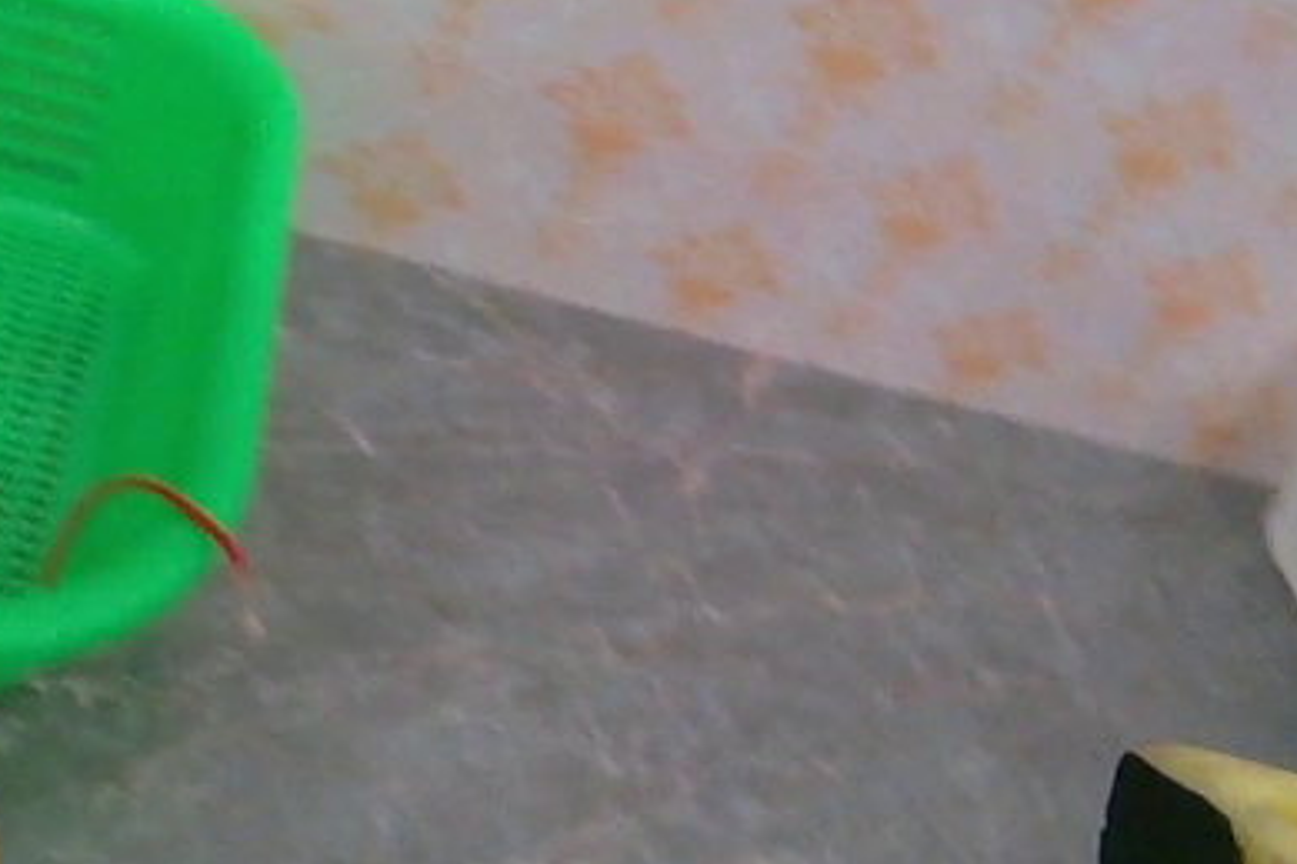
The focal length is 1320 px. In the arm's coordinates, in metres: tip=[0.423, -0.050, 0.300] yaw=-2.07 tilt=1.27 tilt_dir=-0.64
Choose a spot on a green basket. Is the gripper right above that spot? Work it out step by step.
Green basket: at (51, 141)
Going straight down, the gripper lands: below the picture
Gap right in the picture ≈ -0.088 m
Gap up in the picture ≈ 0.348 m
Picture right, in the arm's axes = (cos(yaw), sin(yaw)) = (cos(-2.07), sin(-2.07)) = (-0.479, -0.878)
Picture up, in the arm's axes = (-sin(yaw), cos(yaw)) = (0.878, -0.479)
Move = gap right × picture right + gap up × picture up = -0.088 × (-0.479, -0.878) + 0.348 × (0.878, -0.479) = (0.348, -0.089) m
Target = tip + move = (0.423, -0.050) + (0.348, -0.089) = (0.771, -0.139) m
Distance to move = √(0.348² + (-0.089)²) = 0.359 m
Lined up (within 0.02 m)? 0.359 ≥ 0.02, so no
